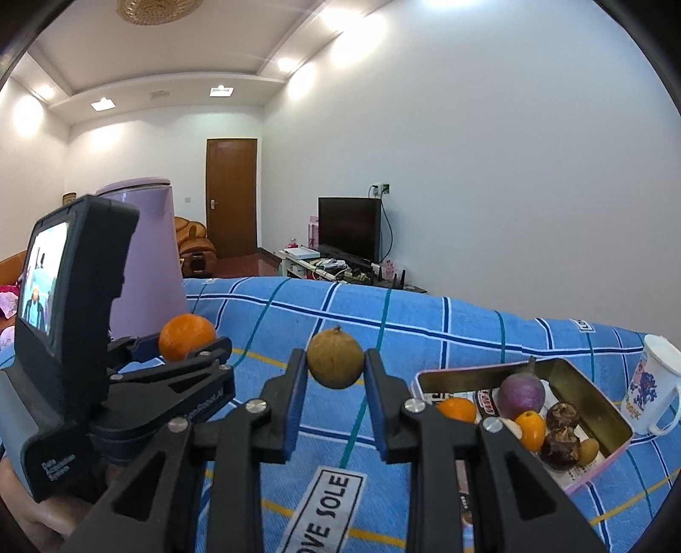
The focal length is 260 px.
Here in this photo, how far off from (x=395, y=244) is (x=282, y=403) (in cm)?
175.0

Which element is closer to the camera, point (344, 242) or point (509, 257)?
point (509, 257)

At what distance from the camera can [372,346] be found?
296 mm

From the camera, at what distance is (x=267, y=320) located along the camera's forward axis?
33.4 cm

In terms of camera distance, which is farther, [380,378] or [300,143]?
[300,143]

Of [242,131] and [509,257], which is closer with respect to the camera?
[509,257]

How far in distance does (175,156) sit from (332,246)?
3.332 m

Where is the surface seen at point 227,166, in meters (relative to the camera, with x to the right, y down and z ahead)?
(-1.765, -2.101, 3.795)

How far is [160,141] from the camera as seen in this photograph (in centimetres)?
304.3

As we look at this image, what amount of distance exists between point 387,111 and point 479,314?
181.1cm

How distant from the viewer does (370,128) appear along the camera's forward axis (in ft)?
5.609

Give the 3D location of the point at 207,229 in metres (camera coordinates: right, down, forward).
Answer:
(-2.091, -1.046, 3.929)

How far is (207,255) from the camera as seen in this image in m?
3.103

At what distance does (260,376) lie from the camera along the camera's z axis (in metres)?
0.268

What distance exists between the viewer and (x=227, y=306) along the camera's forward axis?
0.366 meters

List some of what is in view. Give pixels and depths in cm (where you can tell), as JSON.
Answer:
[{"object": "purple fruit", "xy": [520, 390], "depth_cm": 17.5}, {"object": "tin", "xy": [596, 400]}, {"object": "round brownish fruit", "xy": [335, 358], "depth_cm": 10.7}]

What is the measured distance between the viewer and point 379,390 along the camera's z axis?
0.086 meters

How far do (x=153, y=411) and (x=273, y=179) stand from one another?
4.029 meters
